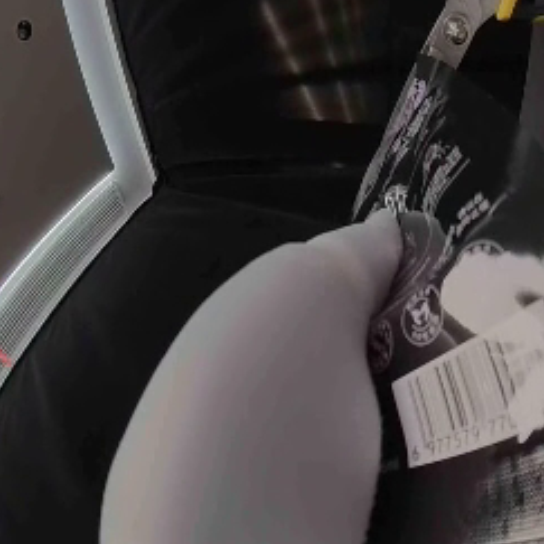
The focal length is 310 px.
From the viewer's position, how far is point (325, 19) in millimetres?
832

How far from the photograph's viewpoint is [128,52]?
3.585 feet

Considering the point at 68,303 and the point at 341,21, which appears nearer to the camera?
the point at 341,21

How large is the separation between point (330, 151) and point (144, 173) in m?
0.867

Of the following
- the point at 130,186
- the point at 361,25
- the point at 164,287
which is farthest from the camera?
the point at 130,186

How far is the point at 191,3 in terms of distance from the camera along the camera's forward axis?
0.916 meters

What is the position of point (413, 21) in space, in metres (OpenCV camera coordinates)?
(0.393, -0.606, 0.725)

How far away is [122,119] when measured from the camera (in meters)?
1.203

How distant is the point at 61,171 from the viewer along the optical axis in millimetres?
1072

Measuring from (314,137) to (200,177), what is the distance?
0.560 m

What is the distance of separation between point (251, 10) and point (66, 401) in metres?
1.152

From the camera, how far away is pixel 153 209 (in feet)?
4.525

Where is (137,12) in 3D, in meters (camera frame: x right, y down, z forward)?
(-0.539, -0.792, 0.976)

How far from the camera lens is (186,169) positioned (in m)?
1.366

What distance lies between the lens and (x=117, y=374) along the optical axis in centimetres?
83.2

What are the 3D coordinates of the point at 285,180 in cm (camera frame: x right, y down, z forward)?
(4.9, -29.1, 118.5)

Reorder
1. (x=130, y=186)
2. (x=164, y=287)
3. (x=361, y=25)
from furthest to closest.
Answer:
(x=130, y=186) > (x=164, y=287) > (x=361, y=25)

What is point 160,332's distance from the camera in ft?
2.951

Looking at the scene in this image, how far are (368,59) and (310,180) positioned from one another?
0.422 metres

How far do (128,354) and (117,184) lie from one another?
0.710 m

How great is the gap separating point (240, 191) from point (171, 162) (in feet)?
1.305

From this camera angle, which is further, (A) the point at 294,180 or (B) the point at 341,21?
(A) the point at 294,180

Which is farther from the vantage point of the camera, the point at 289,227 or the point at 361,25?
the point at 289,227
